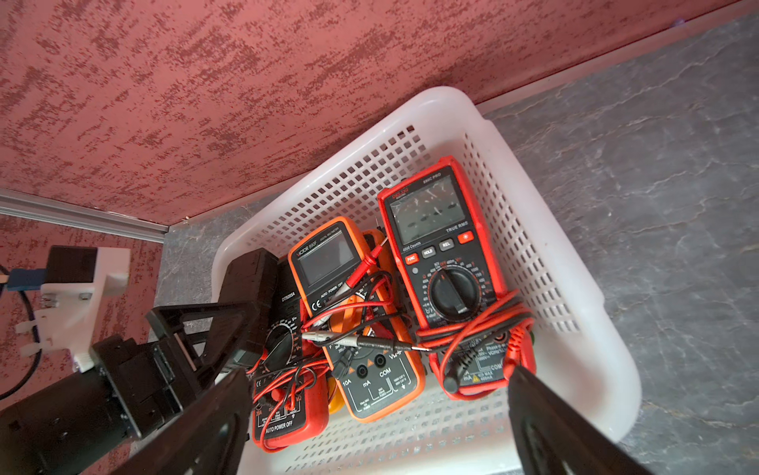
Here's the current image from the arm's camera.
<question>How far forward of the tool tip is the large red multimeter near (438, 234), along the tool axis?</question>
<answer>0.135 meters.</answer>
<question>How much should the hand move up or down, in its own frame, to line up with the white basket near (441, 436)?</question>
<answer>0.126 meters down.</answer>
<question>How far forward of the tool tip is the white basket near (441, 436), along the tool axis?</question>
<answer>0.052 meters.</answer>
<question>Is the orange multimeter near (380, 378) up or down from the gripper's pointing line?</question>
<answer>Down.</answer>
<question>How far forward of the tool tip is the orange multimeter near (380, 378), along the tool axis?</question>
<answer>0.092 meters.</answer>
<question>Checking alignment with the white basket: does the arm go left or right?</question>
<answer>Right.</answer>
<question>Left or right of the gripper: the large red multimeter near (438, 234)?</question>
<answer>Right.</answer>
